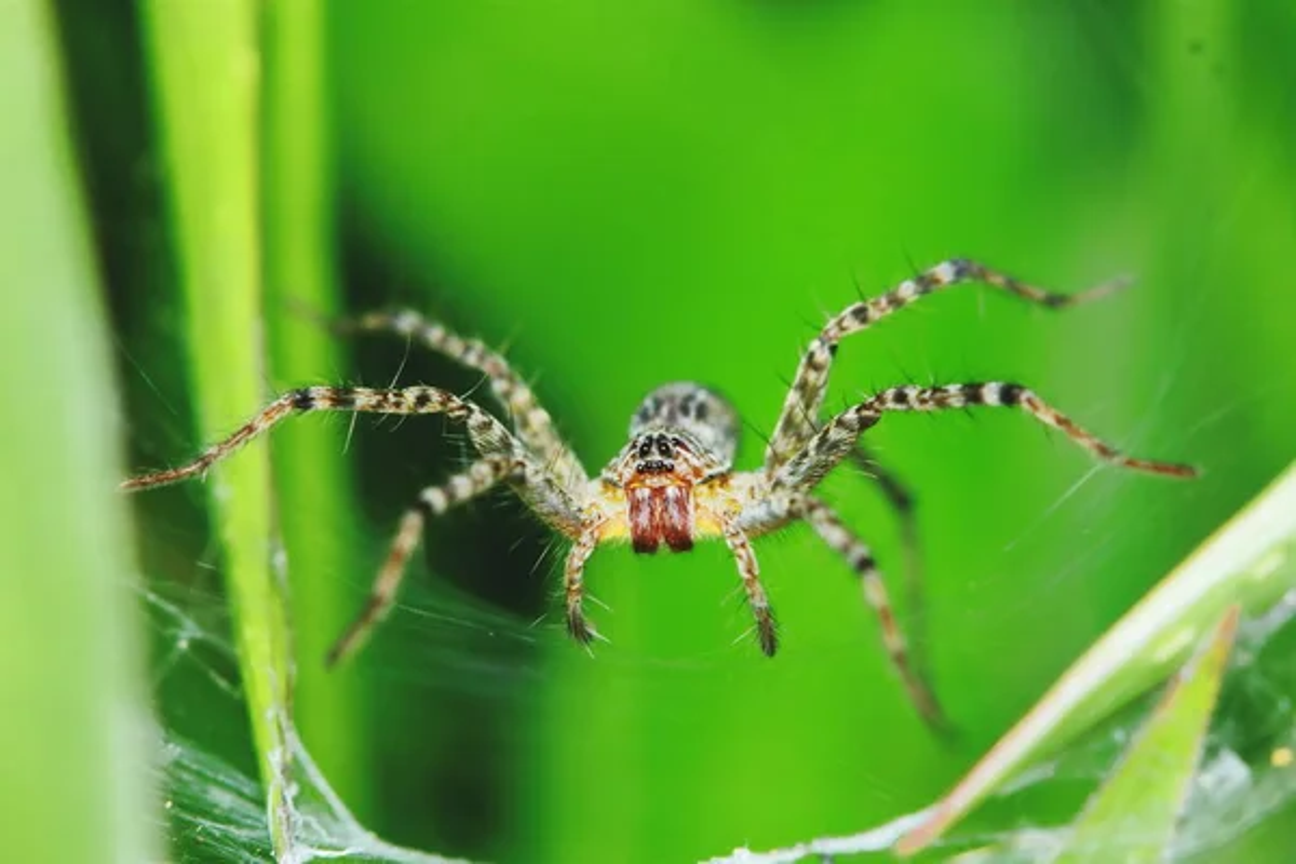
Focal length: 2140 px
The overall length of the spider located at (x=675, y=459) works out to 3 centimeters.
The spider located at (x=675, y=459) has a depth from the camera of 6 centimeters.
